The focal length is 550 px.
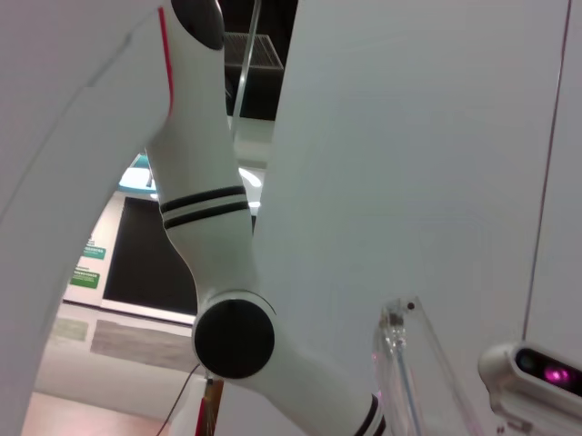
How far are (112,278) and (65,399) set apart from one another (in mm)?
1578

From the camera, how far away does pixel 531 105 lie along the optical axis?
734 millimetres

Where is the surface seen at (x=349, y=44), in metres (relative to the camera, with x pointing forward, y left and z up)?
(0.805, -0.076, 0.255)

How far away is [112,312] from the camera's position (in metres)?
5.115

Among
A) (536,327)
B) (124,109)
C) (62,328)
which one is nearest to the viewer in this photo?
(124,109)

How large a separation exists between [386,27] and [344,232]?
0.997 ft

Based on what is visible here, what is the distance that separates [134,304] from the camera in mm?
5038

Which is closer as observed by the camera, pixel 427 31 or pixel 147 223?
pixel 427 31

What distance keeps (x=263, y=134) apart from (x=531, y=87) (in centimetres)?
277.9

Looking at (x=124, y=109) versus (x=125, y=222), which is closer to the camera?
(x=124, y=109)

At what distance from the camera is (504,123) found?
2.422 ft

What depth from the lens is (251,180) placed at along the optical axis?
332.0cm

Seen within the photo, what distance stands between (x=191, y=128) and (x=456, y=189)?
0.440 meters

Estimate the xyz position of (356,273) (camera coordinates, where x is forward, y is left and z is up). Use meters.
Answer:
(0.757, -0.081, -0.074)

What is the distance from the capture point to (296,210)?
786 mm

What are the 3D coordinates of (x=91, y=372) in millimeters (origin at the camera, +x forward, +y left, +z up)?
(4073, 1507, -1123)

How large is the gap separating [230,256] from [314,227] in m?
0.350

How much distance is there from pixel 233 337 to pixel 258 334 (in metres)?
0.019

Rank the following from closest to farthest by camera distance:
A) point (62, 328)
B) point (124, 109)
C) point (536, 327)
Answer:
point (124, 109), point (536, 327), point (62, 328)

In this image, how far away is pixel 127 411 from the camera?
3.719 m

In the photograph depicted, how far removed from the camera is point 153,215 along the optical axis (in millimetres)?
5101

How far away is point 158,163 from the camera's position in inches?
16.77
